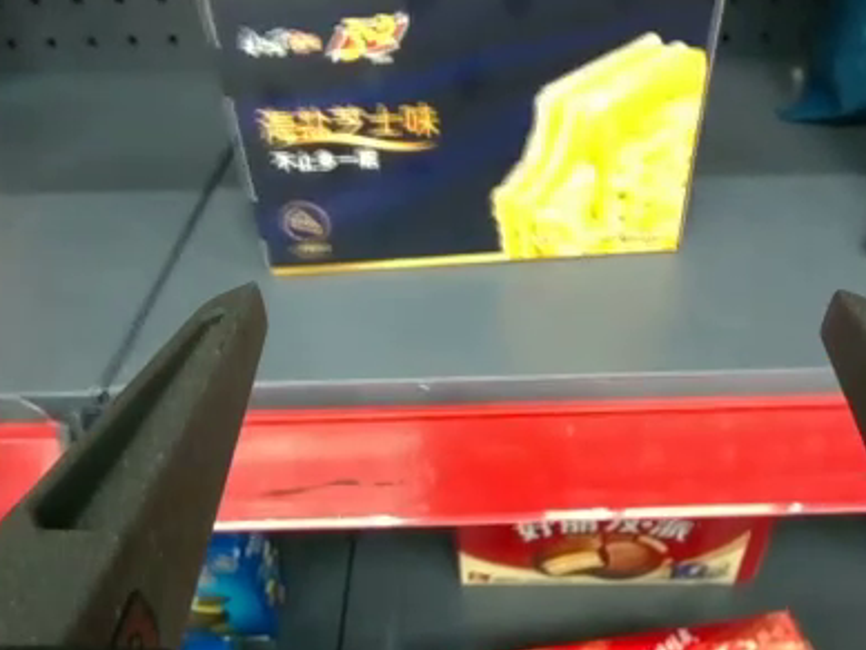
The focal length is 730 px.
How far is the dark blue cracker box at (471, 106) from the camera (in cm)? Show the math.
Physical size ~ 15.7 cm
Opposite edges: (230, 119), (703, 94)
Size in pixels = sqrt((703 - 230)**2 + (119 - 94)**2) = 474 px
Depth = focal length * physical size / size in pixels = 730 * 15.7 / 474 = 24.2 cm
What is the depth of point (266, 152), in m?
0.244
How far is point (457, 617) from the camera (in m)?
0.593
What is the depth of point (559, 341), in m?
0.244
